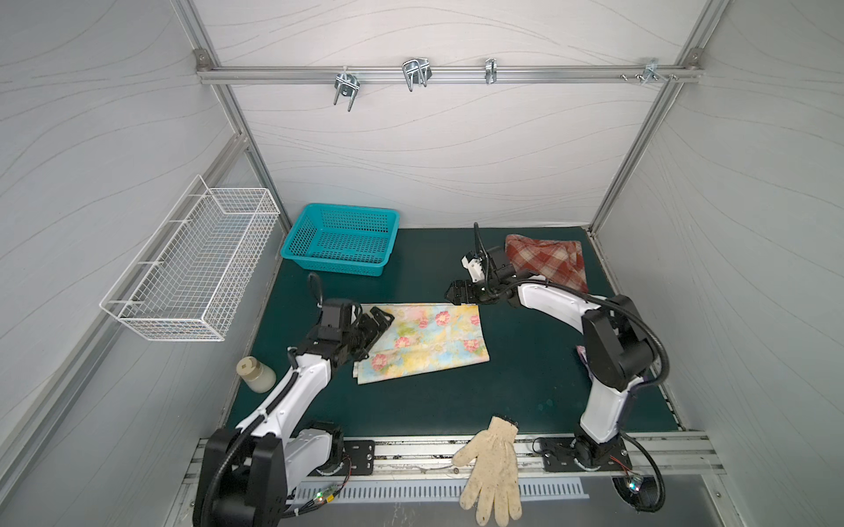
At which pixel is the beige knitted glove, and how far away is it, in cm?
(492, 482), 71.9 cm
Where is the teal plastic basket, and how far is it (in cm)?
(339, 239), 120.5 cm
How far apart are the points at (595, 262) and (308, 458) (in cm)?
104.9
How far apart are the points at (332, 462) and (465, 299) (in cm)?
47.0
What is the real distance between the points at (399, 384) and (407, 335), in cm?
13.7
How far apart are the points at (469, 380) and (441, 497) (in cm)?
26.5
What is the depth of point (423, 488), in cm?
71.9
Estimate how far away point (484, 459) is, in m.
0.75
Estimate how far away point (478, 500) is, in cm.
69.8
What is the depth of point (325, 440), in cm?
63.1
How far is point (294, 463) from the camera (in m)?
0.51
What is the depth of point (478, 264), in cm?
78.9
